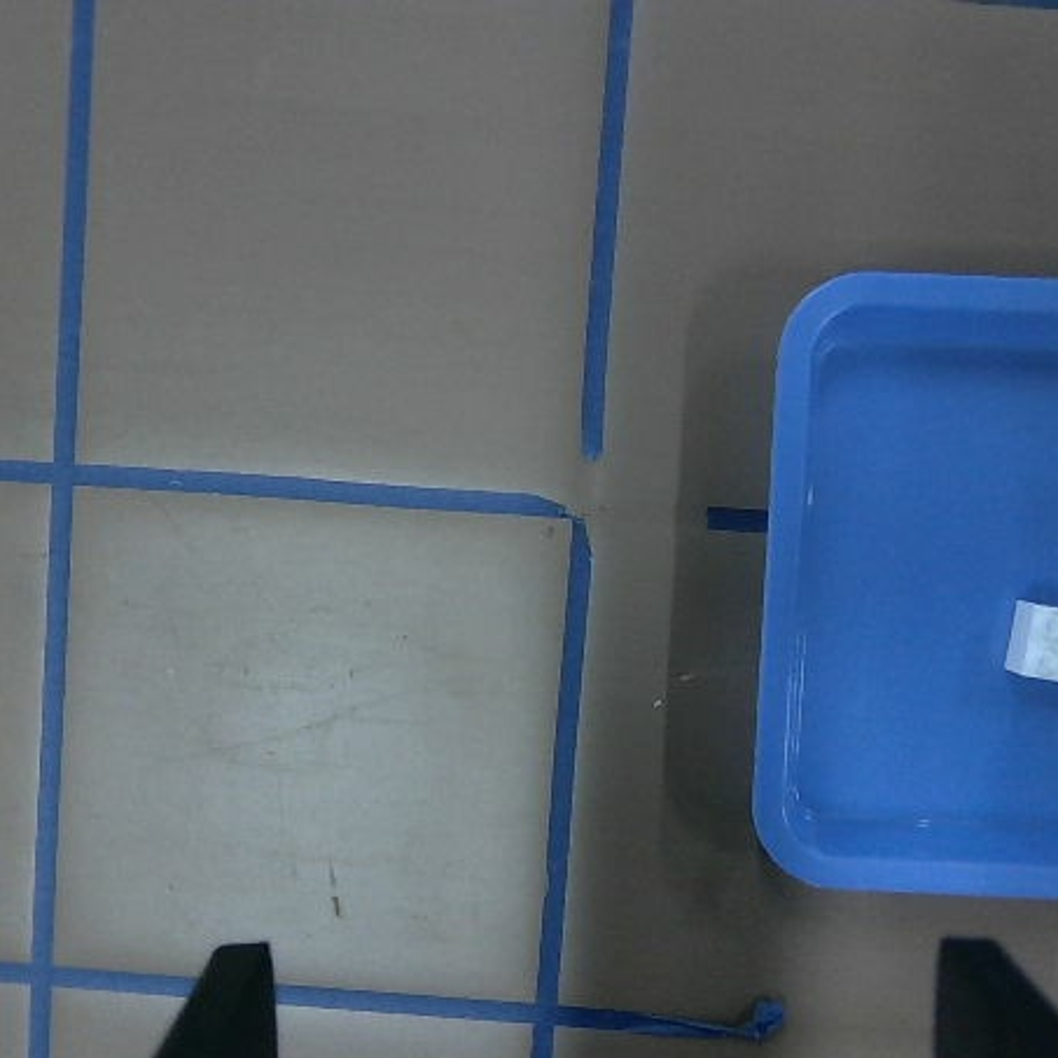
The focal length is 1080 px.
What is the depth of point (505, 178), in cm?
48.6
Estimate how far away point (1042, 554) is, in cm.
49.0
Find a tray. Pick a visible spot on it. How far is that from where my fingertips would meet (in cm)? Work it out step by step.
Where the fingertips would meet: at (610, 952), depth ≈ 16.0 cm
Tray: at (895, 468), depth ≈ 48.8 cm
Ahead = object depth − fingertip depth = 48.8 − 16.0 = 32.8 cm
Right of the fingertips ≈ 15.3 cm
Down from the fingertips ≈ -9.9 cm
Total distance = √(ahead² + right² + down²) = √(32.8² + 15.3² + (-9.9)²) = 37.5 cm
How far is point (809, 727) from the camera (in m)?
0.497
